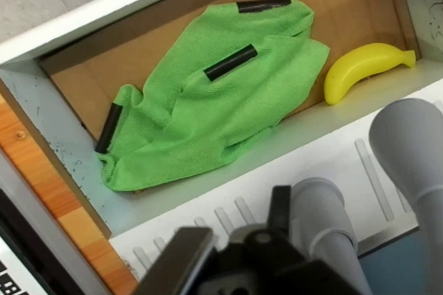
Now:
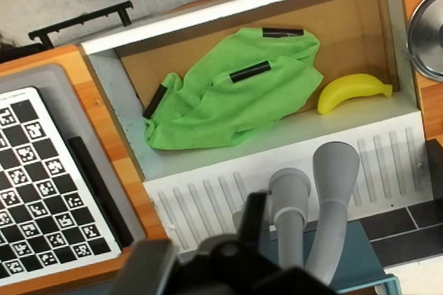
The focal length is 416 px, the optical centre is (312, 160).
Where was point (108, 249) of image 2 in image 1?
out of view
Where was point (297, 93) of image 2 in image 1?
[299, 77]
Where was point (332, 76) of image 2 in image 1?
[334, 55]
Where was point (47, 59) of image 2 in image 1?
out of view
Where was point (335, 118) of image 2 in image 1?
[351, 106]
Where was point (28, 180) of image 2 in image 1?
out of view
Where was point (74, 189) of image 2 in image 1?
[1, 269]
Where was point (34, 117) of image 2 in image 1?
out of view
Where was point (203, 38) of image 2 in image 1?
[160, 31]
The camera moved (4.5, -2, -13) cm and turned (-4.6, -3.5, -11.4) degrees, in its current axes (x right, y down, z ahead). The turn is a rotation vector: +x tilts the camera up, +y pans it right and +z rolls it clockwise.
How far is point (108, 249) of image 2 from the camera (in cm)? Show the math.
In image 1: out of view, so can't triangulate
Estimated depth ~ 45.3 cm
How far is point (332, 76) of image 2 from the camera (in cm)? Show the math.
In image 1: (334, 55)
Lens distortion: small
Corrected for the turn = (334, 55) rotated by (4.6, 3.5, 11.4) degrees = (385, 27)
Shift in x = 385 - 332 = 53 px
Pixels from centre = 385 - 312 = 73 px
Depth = (focal length * move right - pixels from centre * move ahead) / shift = (416 * 4.5 - 73 * (-13)) / 53 = (1872 - (-949)) / 53 = 2821 / 53 = 53.2 cm
